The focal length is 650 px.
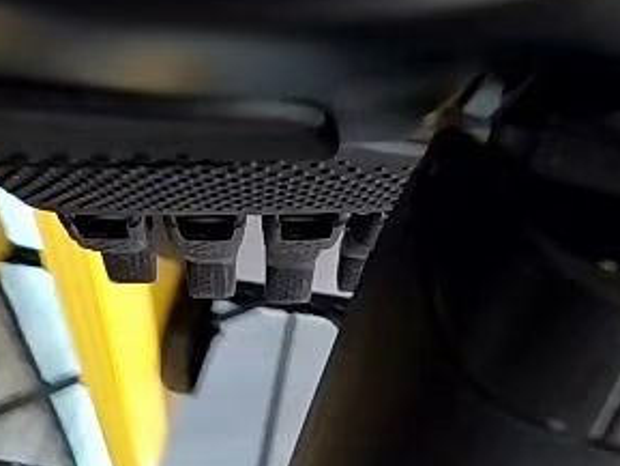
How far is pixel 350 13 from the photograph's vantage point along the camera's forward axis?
54 millimetres

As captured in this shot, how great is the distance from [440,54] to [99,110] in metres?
0.031

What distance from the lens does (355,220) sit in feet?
0.483

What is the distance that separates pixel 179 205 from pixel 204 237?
0.048 m

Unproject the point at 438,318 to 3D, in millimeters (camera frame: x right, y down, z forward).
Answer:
(11, 7, 55)

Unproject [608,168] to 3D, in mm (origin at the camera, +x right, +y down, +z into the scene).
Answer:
(24, -5, 57)

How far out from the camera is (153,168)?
84 mm

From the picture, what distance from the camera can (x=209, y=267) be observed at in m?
0.172

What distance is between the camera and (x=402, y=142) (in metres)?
0.068

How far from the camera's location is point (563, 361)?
0.168ft

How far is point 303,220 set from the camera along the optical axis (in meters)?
0.143

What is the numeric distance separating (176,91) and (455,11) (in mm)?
25

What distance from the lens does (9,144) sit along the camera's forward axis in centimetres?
6.7

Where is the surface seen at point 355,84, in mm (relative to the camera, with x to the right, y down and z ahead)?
(4, -13, 61)

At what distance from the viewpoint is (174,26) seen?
0.056 meters

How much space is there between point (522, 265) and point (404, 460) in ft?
0.065
